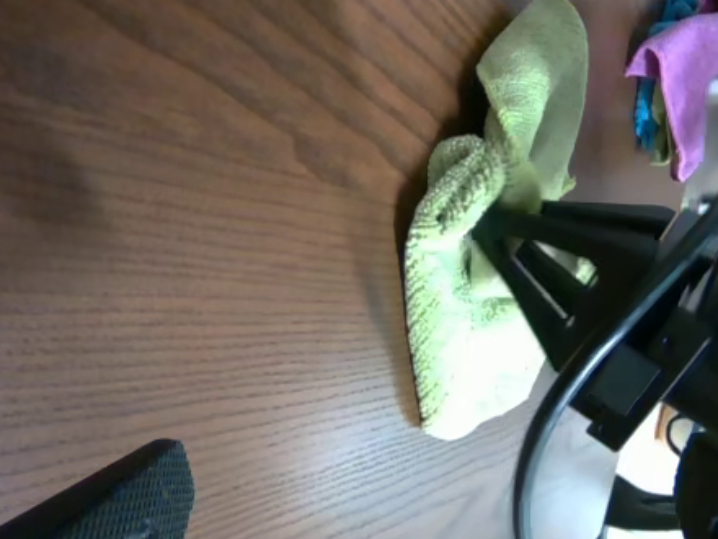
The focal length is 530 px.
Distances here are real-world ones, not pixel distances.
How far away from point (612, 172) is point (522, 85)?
0.976 ft

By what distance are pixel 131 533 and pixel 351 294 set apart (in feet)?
0.46

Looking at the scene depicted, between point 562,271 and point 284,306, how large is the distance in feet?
0.40

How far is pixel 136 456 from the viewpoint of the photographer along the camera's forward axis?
0.09m

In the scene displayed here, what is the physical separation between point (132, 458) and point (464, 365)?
0.656ft

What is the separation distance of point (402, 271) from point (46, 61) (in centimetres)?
15.4

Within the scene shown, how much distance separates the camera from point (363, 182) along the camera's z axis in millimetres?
207

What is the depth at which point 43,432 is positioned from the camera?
13.8cm

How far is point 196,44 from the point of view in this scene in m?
0.14

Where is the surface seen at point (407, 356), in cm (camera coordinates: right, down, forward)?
(2.4, 4.3, 25.9)

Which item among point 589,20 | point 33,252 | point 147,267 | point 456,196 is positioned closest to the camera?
point 33,252

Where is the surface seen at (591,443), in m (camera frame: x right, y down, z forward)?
(0.304, 0.228, 0.659)

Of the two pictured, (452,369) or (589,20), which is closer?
(452,369)

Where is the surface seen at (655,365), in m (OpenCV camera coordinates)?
(0.095, 0.031, 0.160)

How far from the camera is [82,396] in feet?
0.47

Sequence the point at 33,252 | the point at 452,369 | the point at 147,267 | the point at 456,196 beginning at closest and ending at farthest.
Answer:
the point at 33,252 → the point at 147,267 → the point at 456,196 → the point at 452,369

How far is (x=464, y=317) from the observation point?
0.25 metres

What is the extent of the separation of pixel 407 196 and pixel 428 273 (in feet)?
0.12

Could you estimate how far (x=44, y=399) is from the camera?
13.6 centimetres

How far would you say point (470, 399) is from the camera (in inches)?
11.06

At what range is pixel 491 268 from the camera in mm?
245

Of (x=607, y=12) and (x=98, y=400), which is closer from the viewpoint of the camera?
(x=98, y=400)

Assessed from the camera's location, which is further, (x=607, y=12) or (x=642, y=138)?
(x=642, y=138)
